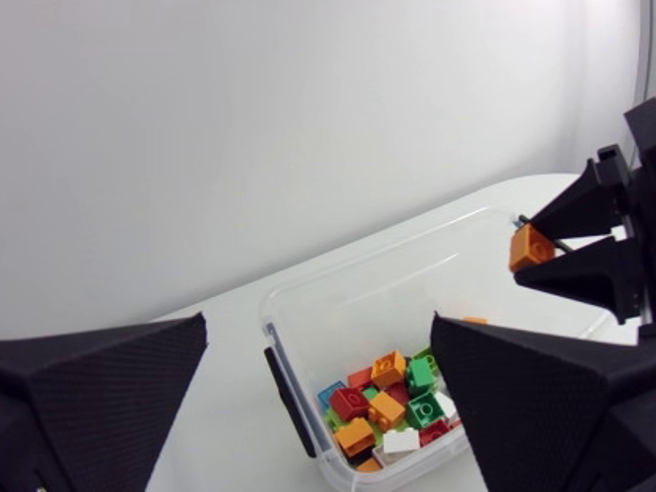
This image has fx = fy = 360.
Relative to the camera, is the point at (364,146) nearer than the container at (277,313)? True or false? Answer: False
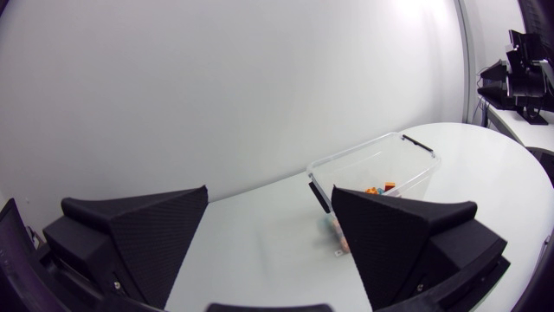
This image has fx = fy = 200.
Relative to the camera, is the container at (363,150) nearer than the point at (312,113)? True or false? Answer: True
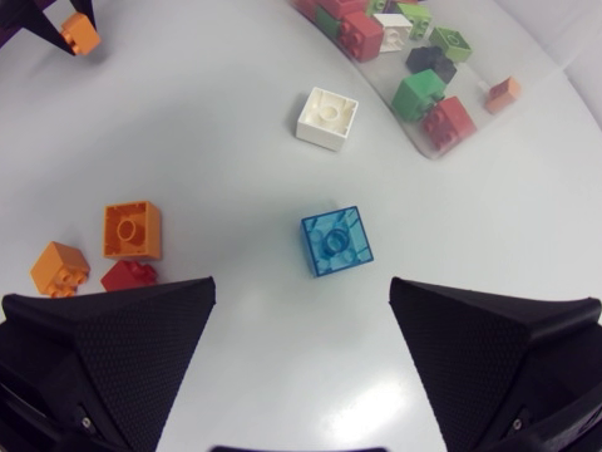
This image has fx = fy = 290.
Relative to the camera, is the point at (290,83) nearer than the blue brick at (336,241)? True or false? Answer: False
